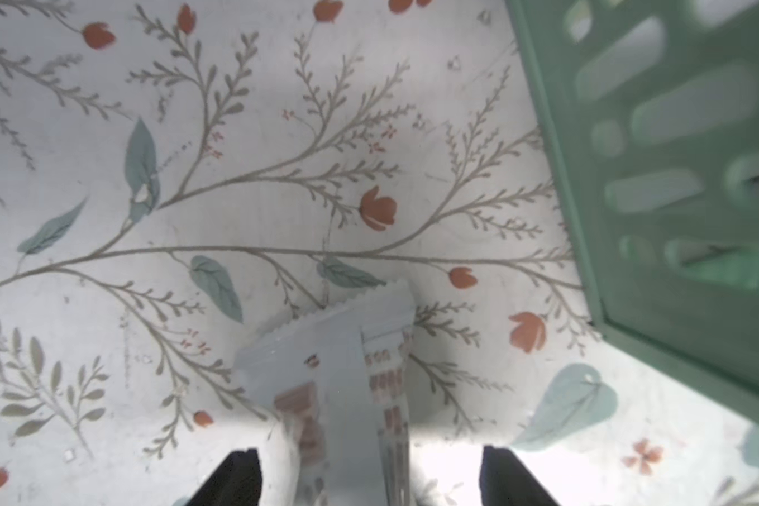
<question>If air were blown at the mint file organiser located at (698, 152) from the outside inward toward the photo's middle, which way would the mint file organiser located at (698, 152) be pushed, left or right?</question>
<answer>left</answer>
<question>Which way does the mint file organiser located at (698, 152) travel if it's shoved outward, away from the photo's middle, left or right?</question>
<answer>right</answer>
